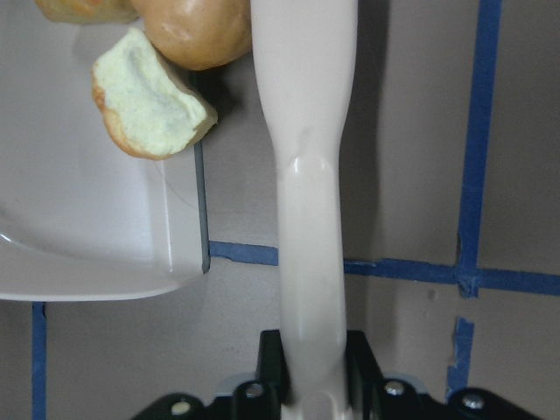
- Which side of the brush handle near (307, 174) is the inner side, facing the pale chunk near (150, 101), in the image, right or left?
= left
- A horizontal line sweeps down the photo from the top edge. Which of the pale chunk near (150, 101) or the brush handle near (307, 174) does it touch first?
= the pale chunk
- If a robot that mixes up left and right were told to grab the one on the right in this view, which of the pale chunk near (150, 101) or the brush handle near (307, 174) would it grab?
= the pale chunk
